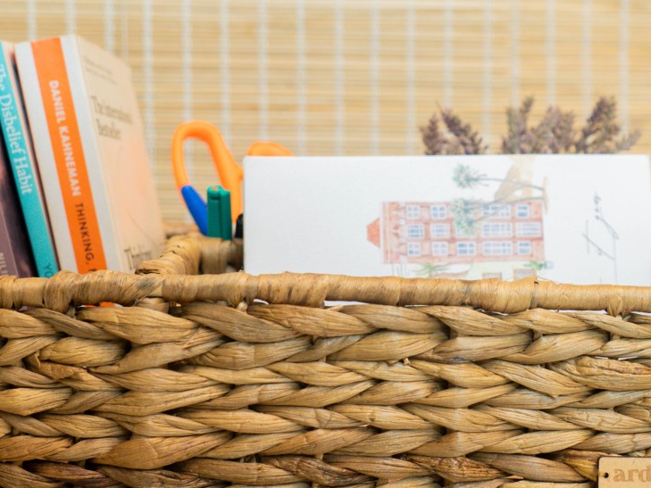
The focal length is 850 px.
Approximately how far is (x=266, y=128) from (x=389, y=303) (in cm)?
55

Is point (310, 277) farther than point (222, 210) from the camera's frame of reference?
No

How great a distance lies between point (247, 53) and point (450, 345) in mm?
593

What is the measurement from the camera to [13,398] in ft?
1.55

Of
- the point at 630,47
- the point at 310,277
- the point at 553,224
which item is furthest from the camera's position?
the point at 630,47

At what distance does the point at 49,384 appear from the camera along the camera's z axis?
0.48 metres

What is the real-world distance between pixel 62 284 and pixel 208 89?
545 millimetres

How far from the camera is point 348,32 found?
975 mm

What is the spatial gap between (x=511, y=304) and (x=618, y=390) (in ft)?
0.27

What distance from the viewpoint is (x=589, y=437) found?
1.59 feet

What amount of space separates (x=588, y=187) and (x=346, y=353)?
0.75 ft

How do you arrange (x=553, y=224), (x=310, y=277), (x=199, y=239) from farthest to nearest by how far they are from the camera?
1. (x=199, y=239)
2. (x=553, y=224)
3. (x=310, y=277)

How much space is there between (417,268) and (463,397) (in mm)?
117

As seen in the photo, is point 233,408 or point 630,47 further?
point 630,47

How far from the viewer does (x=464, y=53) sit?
980mm

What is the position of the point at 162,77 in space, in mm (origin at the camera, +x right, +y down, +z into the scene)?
(-186, -192, 976)

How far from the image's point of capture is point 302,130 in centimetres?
99

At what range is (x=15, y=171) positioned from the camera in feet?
2.07

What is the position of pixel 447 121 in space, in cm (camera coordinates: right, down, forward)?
(10, -10, 69)

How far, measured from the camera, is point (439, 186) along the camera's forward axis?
0.59 meters

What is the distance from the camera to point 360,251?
1.90 feet

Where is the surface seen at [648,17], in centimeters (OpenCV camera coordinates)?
(38, -26, 98)

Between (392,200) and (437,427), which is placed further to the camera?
(392,200)
